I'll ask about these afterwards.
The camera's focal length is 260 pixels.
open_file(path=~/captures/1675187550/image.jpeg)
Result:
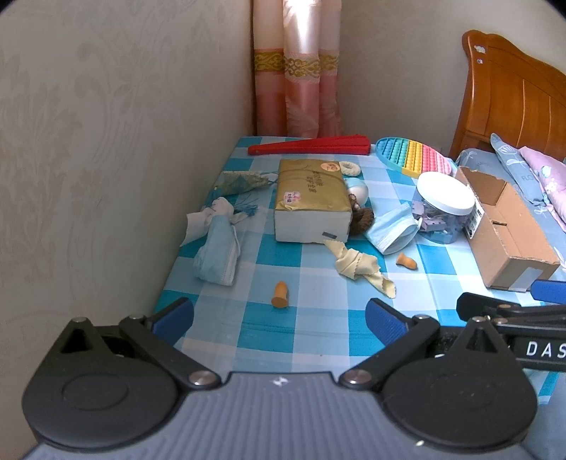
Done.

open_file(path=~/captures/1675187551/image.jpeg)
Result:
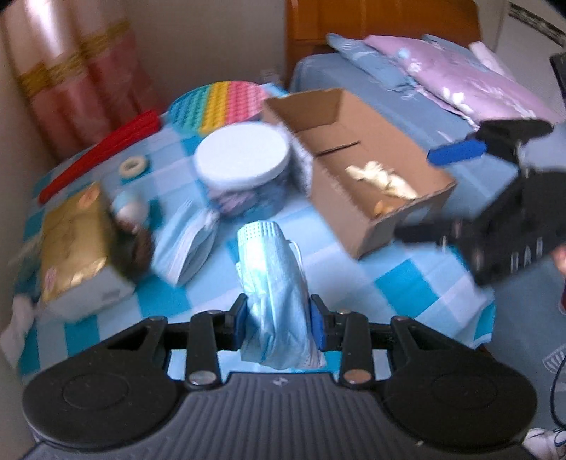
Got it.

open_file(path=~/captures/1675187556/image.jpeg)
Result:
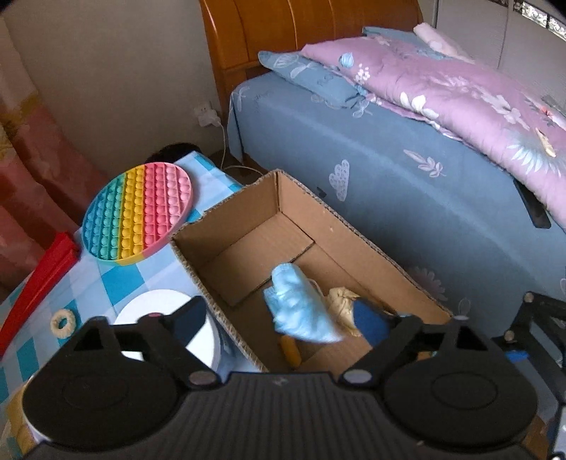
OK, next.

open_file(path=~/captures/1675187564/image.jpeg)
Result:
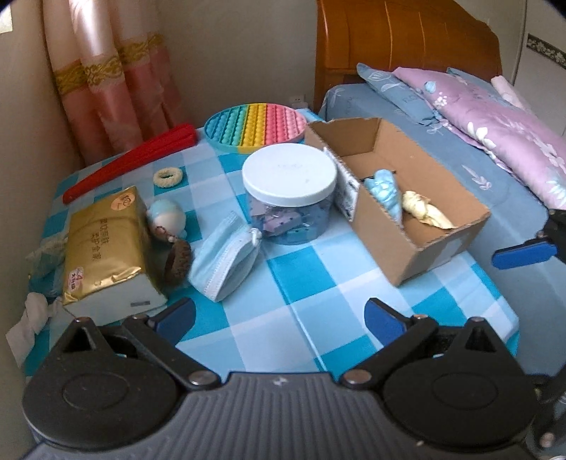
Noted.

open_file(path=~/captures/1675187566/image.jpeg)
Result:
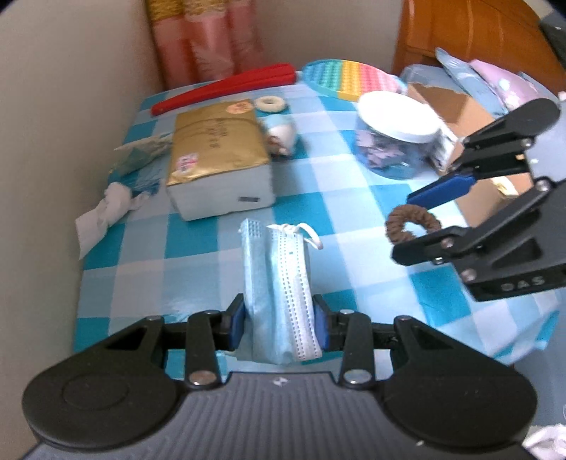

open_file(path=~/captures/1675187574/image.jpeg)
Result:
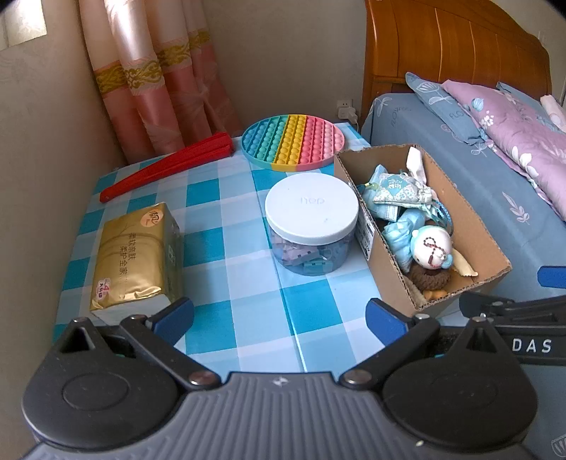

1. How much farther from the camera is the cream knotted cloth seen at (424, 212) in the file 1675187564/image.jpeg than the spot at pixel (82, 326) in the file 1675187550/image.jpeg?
8.3 inches
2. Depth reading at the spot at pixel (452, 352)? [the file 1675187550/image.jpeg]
2.4 inches
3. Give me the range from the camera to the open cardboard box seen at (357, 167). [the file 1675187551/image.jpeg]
13.4 inches
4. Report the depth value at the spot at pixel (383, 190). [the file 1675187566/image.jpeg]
11.1 inches
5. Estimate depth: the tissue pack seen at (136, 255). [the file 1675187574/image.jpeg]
10.0 inches
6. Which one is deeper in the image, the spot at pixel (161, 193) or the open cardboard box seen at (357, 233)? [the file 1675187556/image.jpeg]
The spot at pixel (161, 193)
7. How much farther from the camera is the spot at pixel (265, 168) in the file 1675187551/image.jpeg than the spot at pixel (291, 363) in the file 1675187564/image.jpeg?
1.5 inches
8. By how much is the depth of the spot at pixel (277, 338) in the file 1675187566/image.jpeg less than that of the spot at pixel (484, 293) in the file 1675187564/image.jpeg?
4.2 inches
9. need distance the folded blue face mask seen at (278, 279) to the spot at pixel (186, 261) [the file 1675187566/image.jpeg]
5.2 inches
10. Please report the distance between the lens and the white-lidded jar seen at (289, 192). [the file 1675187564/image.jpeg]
9.6 inches
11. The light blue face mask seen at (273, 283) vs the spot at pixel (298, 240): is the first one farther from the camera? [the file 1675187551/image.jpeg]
No
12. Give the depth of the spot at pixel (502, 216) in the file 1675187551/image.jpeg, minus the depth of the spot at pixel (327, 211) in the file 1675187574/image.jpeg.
-6.7 inches
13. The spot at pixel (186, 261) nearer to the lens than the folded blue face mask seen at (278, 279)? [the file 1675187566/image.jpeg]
No
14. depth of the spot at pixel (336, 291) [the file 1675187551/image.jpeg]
9.7 inches
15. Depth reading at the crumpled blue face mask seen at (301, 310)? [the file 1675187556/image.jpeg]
8.2 inches
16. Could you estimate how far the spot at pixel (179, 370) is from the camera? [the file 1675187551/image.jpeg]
8.0 inches
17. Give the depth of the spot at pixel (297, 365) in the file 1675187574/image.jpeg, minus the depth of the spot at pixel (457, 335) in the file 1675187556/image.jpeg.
6.4 inches
